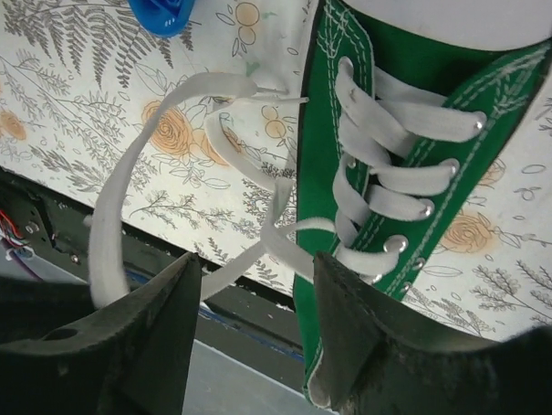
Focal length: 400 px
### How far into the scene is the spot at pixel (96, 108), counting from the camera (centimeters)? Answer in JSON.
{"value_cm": 27.5}

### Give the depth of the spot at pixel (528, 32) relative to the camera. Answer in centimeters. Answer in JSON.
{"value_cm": 11.8}

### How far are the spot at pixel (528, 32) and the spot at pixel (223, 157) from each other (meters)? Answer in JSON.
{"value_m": 0.174}

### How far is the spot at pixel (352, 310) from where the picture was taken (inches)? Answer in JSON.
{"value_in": 3.5}

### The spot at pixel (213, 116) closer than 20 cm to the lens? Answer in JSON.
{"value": false}

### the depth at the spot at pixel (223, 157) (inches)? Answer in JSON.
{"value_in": 9.9}

